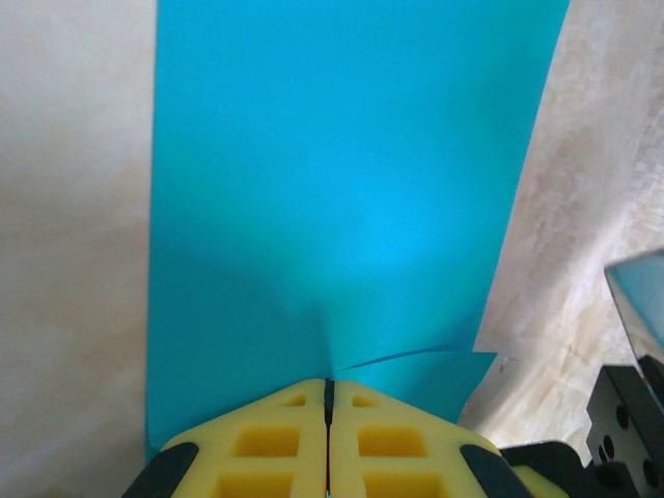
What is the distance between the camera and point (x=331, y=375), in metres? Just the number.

0.094

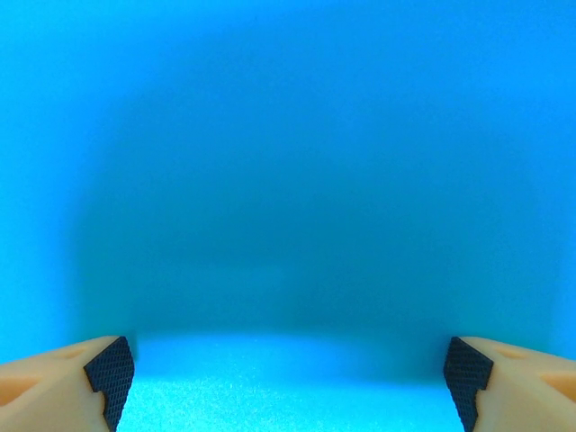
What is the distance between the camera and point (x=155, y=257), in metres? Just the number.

0.091

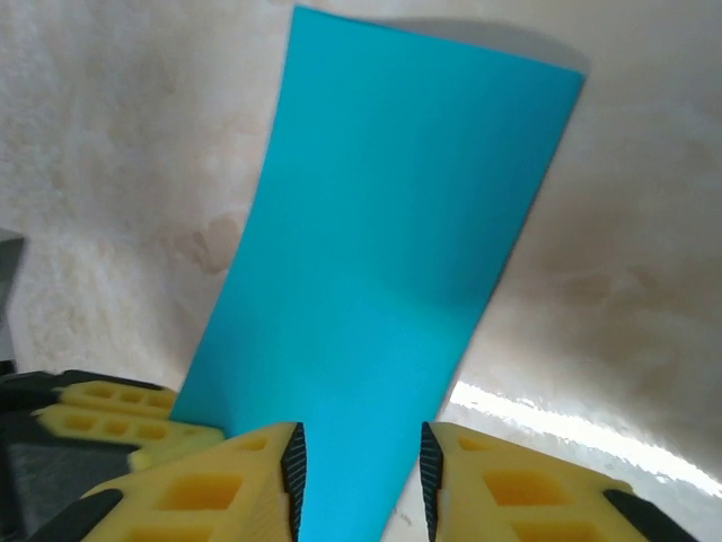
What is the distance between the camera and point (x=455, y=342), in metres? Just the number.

0.126

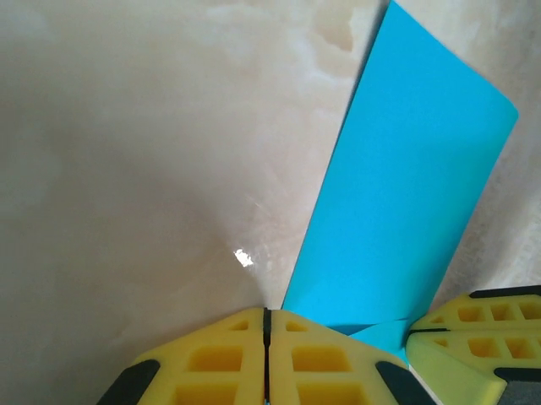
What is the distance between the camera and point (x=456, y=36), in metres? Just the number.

0.111

